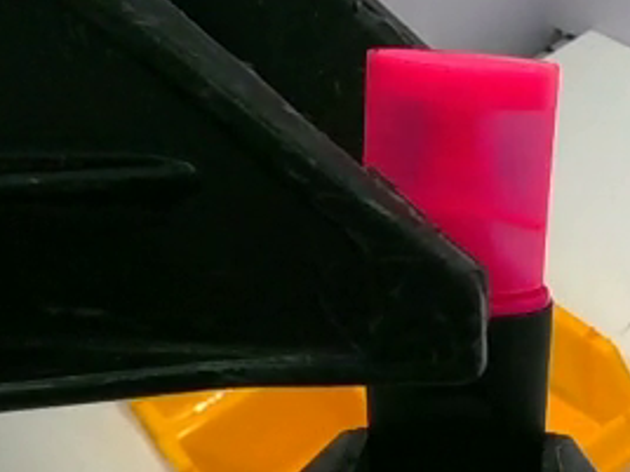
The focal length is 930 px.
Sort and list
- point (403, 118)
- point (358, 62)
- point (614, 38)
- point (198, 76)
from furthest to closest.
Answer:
point (614, 38) → point (358, 62) → point (403, 118) → point (198, 76)

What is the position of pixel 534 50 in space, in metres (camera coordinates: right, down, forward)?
(0.228, -0.193, 0.959)

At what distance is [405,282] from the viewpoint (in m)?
0.10

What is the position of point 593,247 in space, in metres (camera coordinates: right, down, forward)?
(0.213, 0.008, 0.692)

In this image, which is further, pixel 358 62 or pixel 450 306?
pixel 358 62

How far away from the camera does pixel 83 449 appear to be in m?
0.67

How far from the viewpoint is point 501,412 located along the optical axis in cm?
12.9

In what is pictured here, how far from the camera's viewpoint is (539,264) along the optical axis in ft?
0.42

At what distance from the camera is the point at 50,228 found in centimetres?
10.7

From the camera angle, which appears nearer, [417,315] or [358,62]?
[417,315]

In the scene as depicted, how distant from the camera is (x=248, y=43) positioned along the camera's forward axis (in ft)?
0.52

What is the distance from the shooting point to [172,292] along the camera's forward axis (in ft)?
0.35

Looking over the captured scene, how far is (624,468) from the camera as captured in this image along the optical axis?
541 mm

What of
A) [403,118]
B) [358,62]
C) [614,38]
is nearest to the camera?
[403,118]

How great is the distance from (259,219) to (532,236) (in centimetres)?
4.3

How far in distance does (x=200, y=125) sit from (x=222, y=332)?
23mm

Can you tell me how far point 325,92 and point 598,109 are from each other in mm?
713

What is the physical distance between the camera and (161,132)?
10.2 cm

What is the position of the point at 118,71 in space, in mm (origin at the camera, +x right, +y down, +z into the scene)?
(-19, -16, 102)

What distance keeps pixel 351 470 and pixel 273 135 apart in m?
0.05

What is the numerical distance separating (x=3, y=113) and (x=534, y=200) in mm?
65

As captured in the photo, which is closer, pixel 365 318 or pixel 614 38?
pixel 365 318

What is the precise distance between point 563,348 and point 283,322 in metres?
0.48
